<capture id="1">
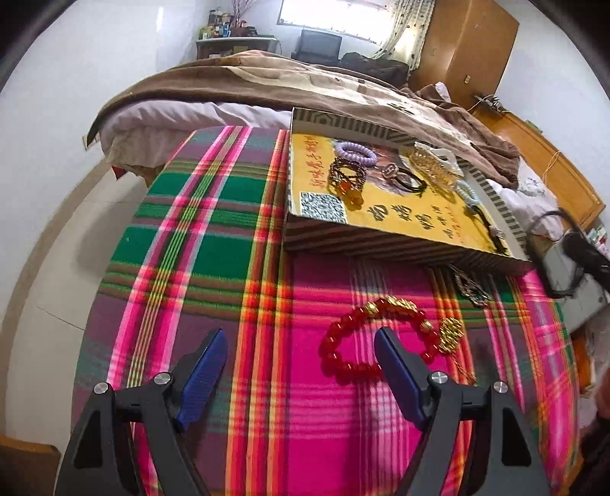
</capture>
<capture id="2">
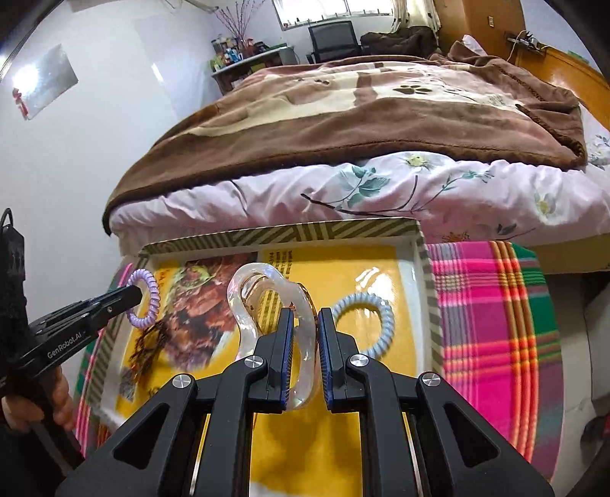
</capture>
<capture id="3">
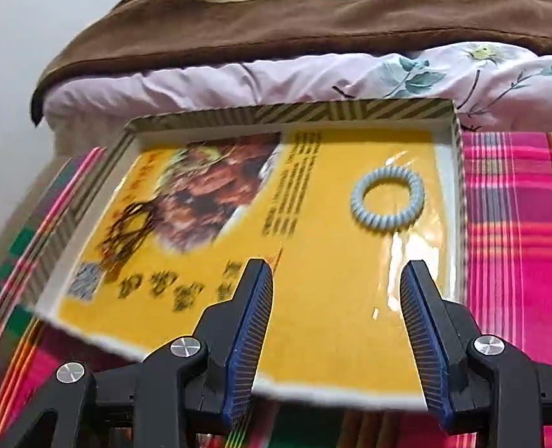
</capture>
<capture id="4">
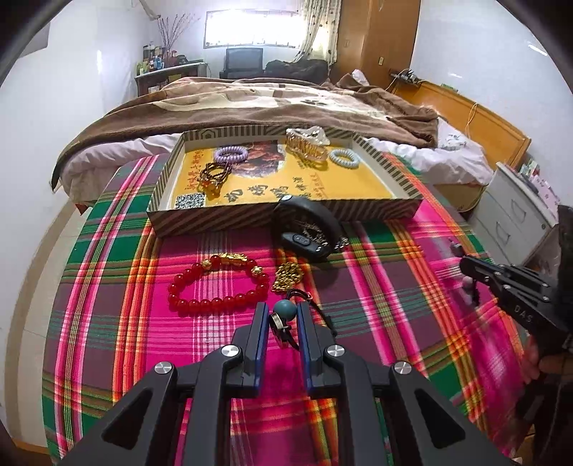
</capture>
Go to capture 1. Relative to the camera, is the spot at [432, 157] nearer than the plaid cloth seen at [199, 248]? No.
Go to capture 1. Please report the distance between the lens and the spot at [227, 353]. ~11.6 centimeters.
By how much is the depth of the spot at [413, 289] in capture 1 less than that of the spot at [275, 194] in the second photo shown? 23.0 centimeters.
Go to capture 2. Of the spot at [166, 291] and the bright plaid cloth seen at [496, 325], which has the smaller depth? The bright plaid cloth seen at [496, 325].
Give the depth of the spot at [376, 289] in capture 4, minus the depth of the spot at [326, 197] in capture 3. -10.4 centimeters.
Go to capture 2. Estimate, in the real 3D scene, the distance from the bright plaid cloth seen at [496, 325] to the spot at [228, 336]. ~22.7 centimeters.
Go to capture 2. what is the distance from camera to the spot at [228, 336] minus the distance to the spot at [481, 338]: ~5.8 centimeters.
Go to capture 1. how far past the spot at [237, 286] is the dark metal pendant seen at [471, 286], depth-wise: ~3.6 centimeters.
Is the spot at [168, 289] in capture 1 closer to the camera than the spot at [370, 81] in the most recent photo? Yes.
